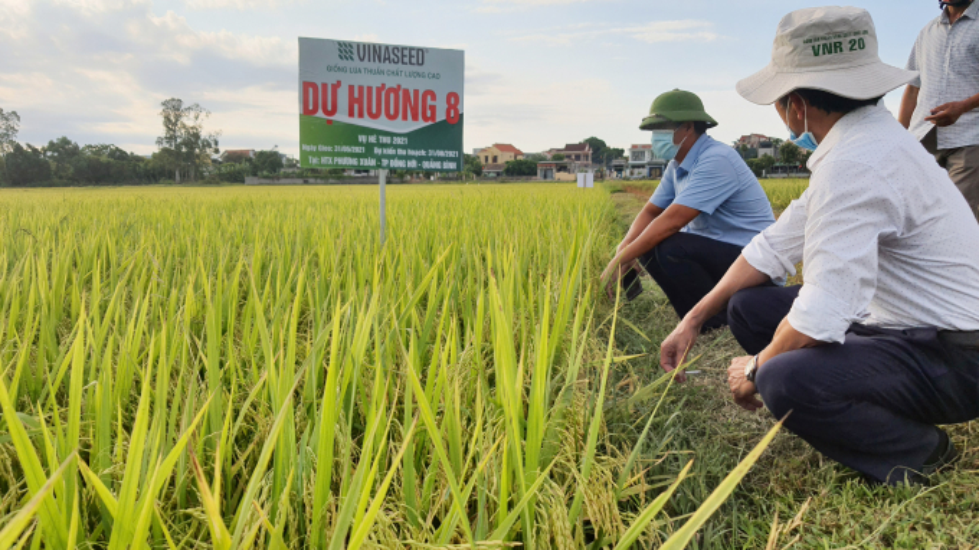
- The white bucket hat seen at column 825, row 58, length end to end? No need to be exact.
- 37 centimetres.
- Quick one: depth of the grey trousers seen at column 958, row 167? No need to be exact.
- 252 centimetres.
